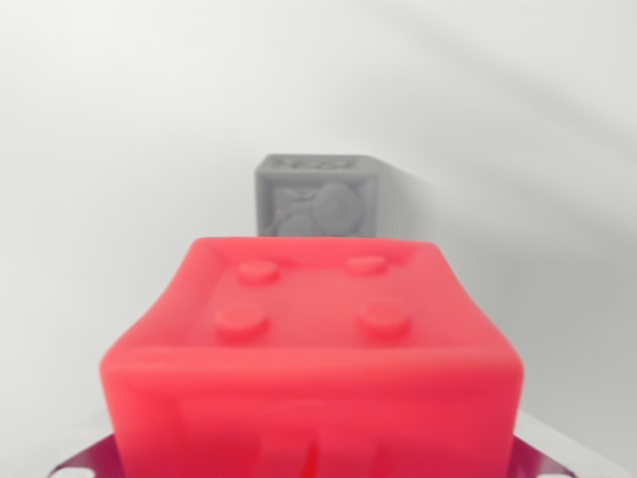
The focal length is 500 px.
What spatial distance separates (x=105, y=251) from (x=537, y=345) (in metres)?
0.255

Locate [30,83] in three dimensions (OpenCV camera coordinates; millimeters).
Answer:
(-149, -80, 257)

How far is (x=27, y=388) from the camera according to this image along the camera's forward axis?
1.004 feet

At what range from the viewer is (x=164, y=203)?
0.902 feet

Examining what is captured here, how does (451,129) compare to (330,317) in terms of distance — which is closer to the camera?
(330,317)

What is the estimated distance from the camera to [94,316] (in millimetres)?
293

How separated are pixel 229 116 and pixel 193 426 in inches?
8.44

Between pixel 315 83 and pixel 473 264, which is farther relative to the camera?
pixel 473 264

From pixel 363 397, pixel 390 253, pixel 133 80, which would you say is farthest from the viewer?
pixel 133 80

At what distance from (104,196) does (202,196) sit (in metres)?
0.053

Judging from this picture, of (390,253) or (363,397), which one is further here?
(390,253)

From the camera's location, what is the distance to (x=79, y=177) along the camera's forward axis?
0.270m

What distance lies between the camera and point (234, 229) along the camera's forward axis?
279mm

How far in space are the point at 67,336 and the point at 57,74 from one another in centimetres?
14.6

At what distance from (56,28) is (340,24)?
0.459ft

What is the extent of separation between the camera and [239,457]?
0.072 meters

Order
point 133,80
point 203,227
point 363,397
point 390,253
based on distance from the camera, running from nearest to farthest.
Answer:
point 363,397, point 390,253, point 133,80, point 203,227

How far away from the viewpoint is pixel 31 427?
314 millimetres

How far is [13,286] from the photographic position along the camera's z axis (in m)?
0.288

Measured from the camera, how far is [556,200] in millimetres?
275

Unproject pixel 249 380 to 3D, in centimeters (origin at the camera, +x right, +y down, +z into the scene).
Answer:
(-1.0, 1.8, 6.6)

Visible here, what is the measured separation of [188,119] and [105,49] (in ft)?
0.168

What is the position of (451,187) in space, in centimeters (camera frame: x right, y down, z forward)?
(6.8, -2.9, 27.3)
